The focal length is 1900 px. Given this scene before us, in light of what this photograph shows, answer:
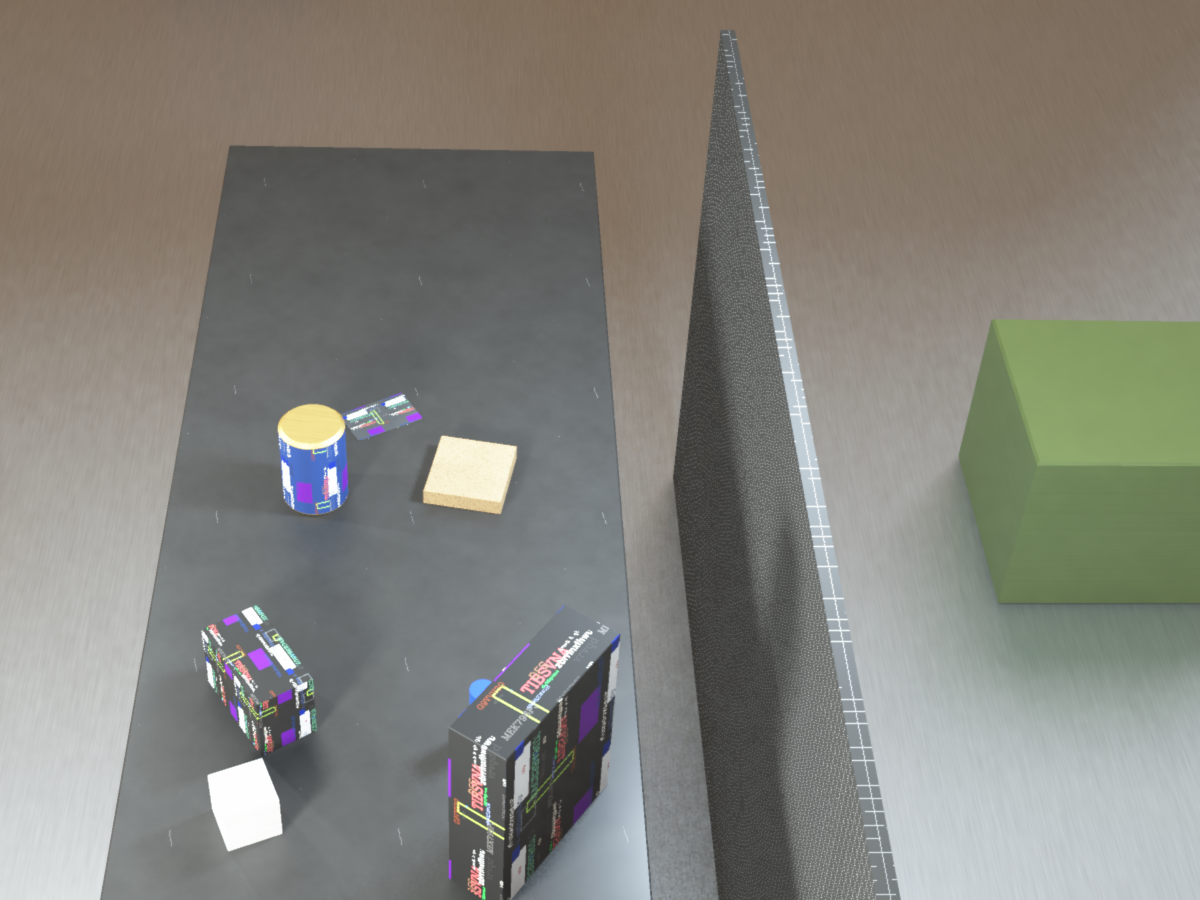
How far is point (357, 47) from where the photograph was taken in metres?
4.167

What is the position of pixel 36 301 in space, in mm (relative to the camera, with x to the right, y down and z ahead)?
(-1026, -270, 3465)

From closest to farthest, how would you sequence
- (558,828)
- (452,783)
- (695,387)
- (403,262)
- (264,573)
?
1. (452,783)
2. (558,828)
3. (264,573)
4. (403,262)
5. (695,387)

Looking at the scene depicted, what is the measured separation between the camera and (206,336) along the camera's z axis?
2.394 meters

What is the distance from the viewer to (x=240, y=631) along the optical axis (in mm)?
1929

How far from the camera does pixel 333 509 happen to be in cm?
217.1

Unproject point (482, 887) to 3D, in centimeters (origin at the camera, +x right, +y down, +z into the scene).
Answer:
(-11.1, 41.2, 179.3)

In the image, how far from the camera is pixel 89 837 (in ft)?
8.584

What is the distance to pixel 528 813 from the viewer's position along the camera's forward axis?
174.7 cm

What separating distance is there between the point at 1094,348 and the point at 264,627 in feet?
5.276

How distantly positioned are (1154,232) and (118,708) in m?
2.235

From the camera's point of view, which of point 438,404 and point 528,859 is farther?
point 438,404

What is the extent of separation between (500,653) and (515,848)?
31.6 cm

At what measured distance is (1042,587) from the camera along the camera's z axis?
9.863 ft

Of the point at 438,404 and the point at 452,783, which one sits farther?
the point at 438,404

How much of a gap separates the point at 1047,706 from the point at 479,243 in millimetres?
1116

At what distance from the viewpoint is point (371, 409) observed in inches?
90.86
